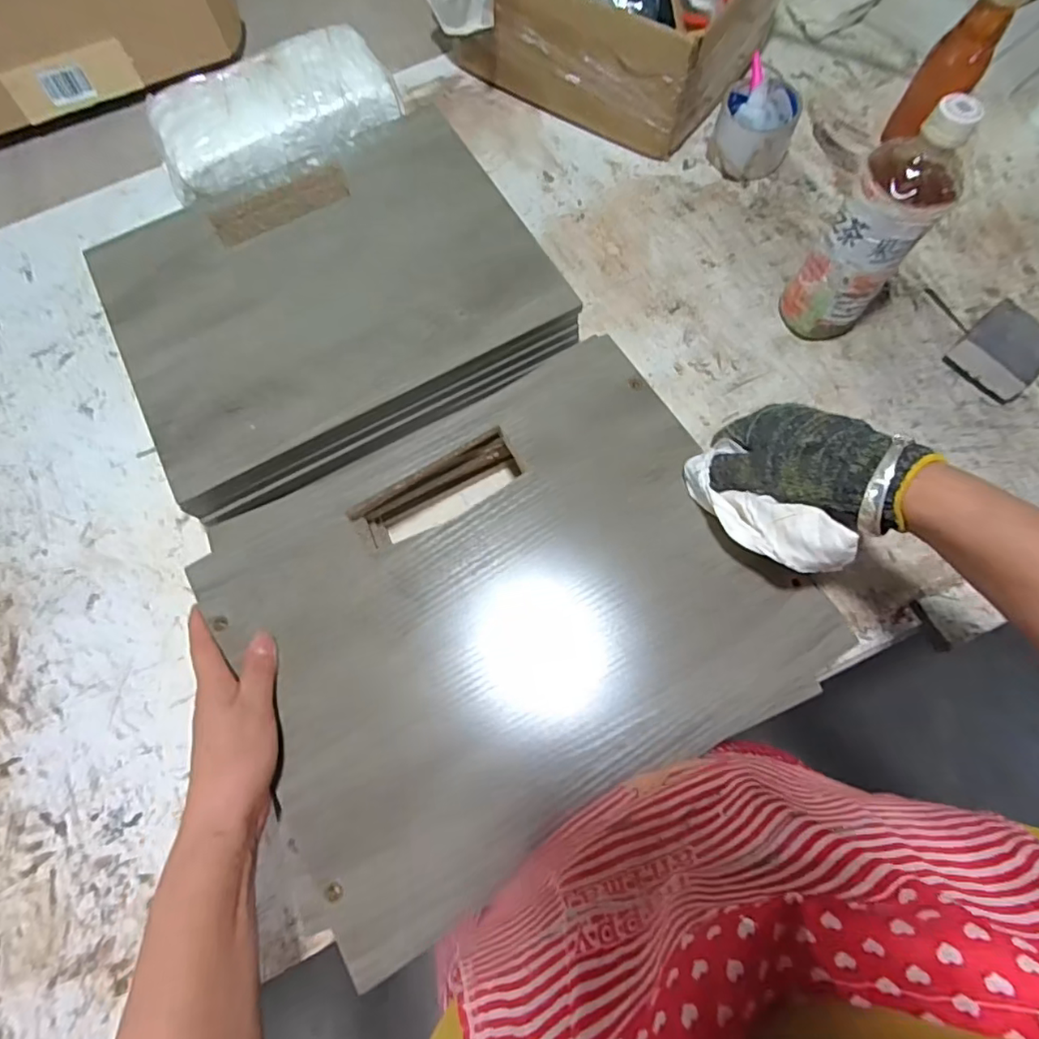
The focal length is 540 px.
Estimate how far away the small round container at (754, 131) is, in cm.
60.2
